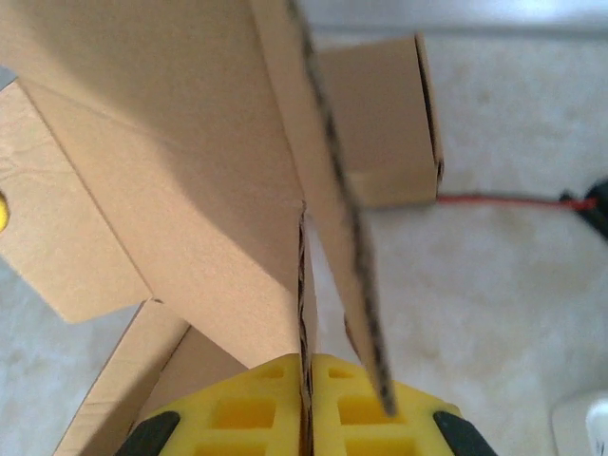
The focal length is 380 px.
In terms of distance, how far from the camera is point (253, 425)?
7.1cm

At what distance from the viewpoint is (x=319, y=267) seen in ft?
1.05

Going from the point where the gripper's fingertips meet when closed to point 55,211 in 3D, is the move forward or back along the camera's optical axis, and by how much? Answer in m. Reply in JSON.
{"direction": "forward", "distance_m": 0.081}

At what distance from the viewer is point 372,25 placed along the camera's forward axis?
46.4 centimetres

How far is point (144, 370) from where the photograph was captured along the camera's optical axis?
0.27 meters

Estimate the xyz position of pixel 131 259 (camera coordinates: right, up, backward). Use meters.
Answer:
(-0.100, -0.016, -0.215)

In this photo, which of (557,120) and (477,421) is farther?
(557,120)

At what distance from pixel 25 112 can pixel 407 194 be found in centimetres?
25.8

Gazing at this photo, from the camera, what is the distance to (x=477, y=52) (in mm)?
400

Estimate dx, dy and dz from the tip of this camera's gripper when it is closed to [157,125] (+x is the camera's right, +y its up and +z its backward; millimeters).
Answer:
(-43, 66, -14)

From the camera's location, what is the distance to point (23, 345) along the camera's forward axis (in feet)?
1.12

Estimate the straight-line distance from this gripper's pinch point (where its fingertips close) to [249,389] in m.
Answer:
0.03

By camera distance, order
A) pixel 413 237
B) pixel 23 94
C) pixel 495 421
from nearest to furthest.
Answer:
pixel 23 94
pixel 495 421
pixel 413 237

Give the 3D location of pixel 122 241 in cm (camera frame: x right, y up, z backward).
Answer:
(-9.9, -0.5, -20.2)

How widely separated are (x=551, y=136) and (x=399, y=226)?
0.545ft

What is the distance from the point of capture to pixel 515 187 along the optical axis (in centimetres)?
32.2

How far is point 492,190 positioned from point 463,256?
6.9 centimetres

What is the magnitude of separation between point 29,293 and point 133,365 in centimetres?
18.7

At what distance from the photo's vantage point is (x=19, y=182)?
0.16 m

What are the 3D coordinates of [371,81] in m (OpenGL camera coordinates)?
(0.060, 0.135, -0.332)

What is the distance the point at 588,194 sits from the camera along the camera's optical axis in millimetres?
300

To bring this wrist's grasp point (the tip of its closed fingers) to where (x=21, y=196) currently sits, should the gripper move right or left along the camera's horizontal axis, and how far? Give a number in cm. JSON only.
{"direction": "left", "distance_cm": 12.5}

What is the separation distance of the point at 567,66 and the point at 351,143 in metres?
0.25

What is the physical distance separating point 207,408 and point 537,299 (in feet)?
0.95

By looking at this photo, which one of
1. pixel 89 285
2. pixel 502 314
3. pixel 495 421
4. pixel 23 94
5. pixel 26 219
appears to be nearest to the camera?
pixel 23 94

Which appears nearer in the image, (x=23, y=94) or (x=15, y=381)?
(x=23, y=94)

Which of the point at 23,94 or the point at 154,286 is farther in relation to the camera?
the point at 154,286
